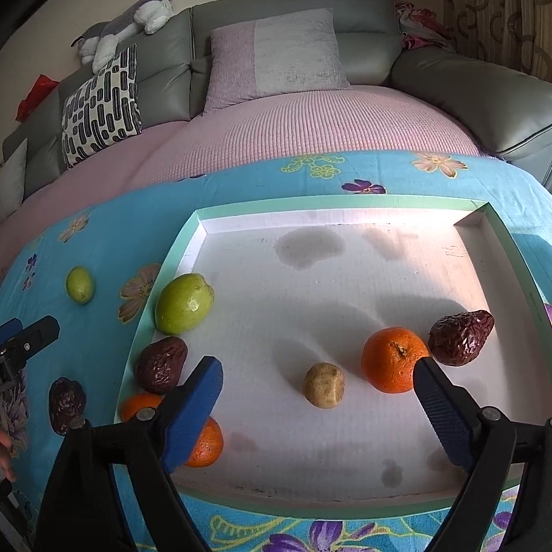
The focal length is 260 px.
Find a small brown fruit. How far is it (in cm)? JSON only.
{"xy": [323, 385], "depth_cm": 13.7}
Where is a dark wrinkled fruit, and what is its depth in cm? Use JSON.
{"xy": [457, 338], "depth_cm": 13.6}
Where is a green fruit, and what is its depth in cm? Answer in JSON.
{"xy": [184, 303], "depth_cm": 16.8}
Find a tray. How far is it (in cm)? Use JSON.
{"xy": [306, 276], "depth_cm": 21.1}
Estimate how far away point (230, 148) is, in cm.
39.1
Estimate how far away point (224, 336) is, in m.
0.184
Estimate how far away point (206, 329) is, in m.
0.189
